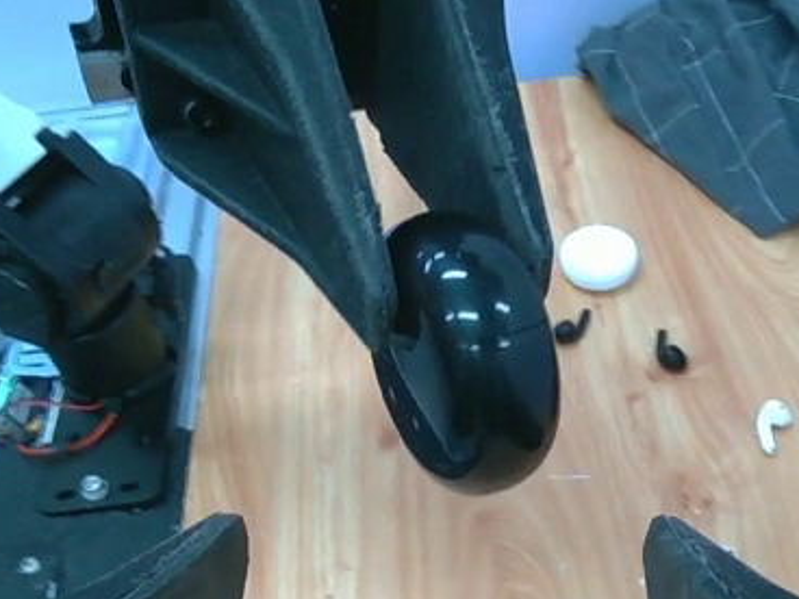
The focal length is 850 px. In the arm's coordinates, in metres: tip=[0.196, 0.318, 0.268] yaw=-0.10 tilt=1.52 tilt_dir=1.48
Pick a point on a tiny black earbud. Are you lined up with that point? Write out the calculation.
Tiny black earbud: at (671, 357)
Going straight down, the gripper lands at: (443, 537)
Error right in the image ≈ 0.109 m
Error up in the image ≈ 0.260 m
Image right, in the arm's axes = (cos(yaw), sin(yaw)) = (cos(-0.10), sin(-0.10)) = (0.995, -0.100)
Image up, in the arm's axes = (-sin(yaw), cos(yaw)) = (0.100, 0.995)
Move = error right × image right + error up × image up = 0.109 × (0.995, -0.100) + 0.260 × (0.100, 0.995) = (0.134, 0.248) m
Goal = tip + move = (0.196, 0.318) + (0.134, 0.248) = (0.330, 0.566) m
Distance to move = √(0.134² + 0.248²) = 0.282 m
Lined up (within 0.02 m)? 0.282 ≥ 0.02, so no
